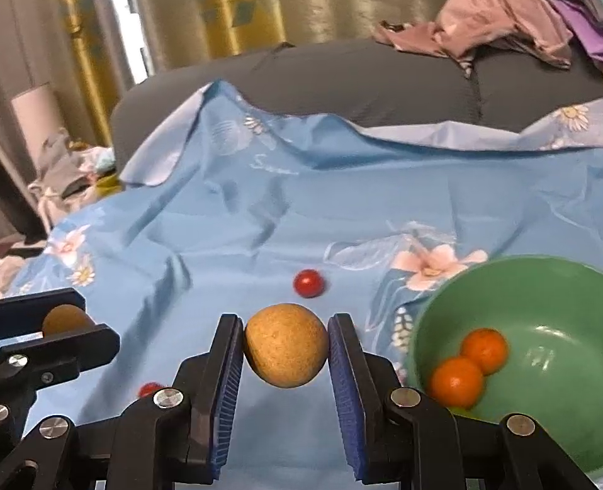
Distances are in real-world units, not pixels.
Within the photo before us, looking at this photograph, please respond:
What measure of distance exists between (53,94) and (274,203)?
1044 mm

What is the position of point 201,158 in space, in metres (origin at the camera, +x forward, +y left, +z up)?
(0.699, 0.187, 0.161)

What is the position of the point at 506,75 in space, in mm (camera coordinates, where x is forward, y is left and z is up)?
(568, -366, 293)

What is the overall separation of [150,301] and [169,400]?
0.370 meters

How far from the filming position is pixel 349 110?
0.647 m

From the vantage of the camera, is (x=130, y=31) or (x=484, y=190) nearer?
(x=484, y=190)

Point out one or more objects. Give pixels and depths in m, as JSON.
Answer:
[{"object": "tan round fruit", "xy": [286, 346], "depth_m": 0.108}]

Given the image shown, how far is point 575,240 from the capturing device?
0.406 meters

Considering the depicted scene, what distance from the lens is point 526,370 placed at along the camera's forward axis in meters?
0.281

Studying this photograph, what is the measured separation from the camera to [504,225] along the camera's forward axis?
1.436 ft

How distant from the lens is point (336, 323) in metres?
0.116

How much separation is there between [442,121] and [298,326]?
61.6 cm

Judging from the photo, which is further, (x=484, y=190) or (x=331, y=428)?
(x=484, y=190)

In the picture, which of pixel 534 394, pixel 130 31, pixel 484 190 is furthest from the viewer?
pixel 130 31

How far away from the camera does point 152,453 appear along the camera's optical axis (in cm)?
6.2

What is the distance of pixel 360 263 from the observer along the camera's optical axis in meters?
0.429

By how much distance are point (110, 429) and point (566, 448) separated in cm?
30.5

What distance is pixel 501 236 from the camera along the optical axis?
1.375ft
